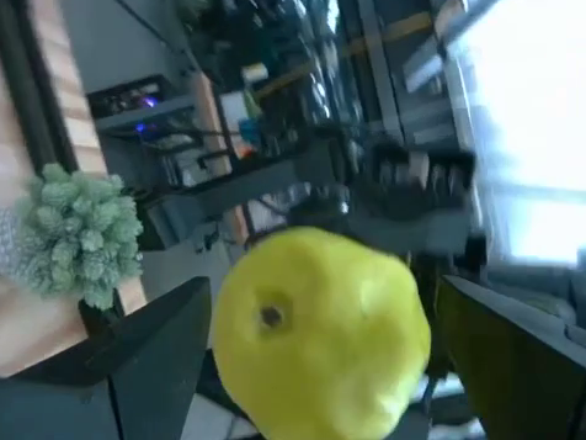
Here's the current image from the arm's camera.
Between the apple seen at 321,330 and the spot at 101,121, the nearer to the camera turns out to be the apple seen at 321,330.
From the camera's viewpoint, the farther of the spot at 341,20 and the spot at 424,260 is the spot at 341,20.
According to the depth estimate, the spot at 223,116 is 180 cm from the camera.
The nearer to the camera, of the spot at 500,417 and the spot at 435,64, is the spot at 500,417.
